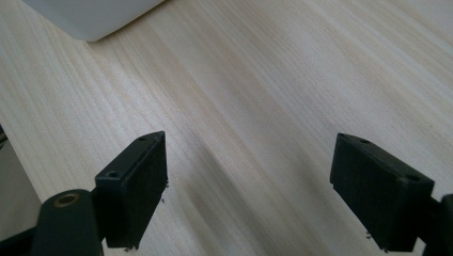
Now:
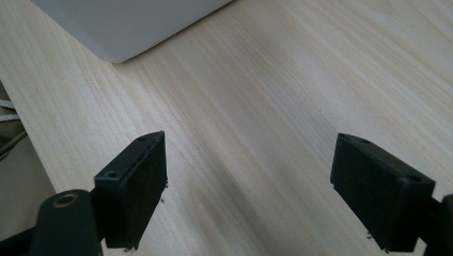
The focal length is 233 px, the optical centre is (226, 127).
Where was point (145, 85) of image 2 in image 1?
[124, 66]
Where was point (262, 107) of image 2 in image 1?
[251, 85]
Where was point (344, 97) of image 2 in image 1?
[342, 72]
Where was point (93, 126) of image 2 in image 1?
[69, 111]
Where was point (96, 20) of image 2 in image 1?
out of view
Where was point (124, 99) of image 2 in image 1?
[101, 81]
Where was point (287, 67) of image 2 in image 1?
[279, 41]
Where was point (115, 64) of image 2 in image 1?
[91, 43]
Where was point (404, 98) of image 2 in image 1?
[409, 71]
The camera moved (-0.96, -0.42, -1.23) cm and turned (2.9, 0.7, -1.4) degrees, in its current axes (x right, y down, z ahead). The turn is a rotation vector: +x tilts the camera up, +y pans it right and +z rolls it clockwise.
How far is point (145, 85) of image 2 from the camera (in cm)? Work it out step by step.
Same point in image 1: (124, 66)
Lens distortion: small
Corrected for the turn = (124, 66) rotated by (-2.9, -0.7, 1.4) degrees = (123, 76)
Parallax in x = 123 - 145 = -22 px
Pixels from centre = 123 - 226 = -103 px
Depth = (focal length · move right - pixels from centre · move ahead) / parallax = (233 · (-0.96) - (-103) · (-1.23)) / (-22) = (-223.68 - 126.69) / (-22) = -350.37 / (-22) = 15.9 cm
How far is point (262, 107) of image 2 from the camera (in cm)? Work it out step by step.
Same point in image 1: (251, 85)
Lens distortion: small
Corrected for the turn = (251, 85) rotated by (-2.9, -0.7, 1.4) degrees = (249, 98)
Parallax in x = 249 - 262 = -13 px
Pixels from centre = 249 - 226 = 23 px
Depth = (focal length · move right - pixels from centre · move ahead) / parallax = (233 · (-0.96) - 23 · (-1.23)) / (-13) = (-223.68 - (-28.29)) / (-13) = -195.39 / (-13) = 15.0 cm
